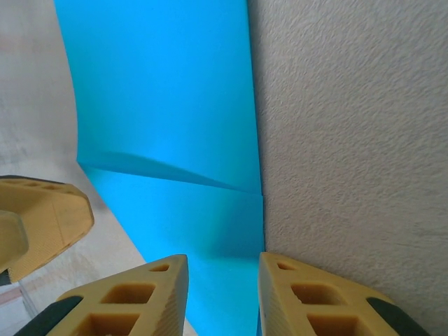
[request] alignment move for the blue sheet at 161,69?
1. right by 2 centimetres / up by 6 centimetres 2. left by 2 centimetres / down by 6 centimetres 3. left by 2 centimetres / up by 6 centimetres 4. right by 2 centimetres / down by 6 centimetres
[reply] 3
[request] What is the projected distance from the fingertips to the blue sheet at 161,69 along the approach direction? A rough figure will do.
[reply] 4 centimetres.
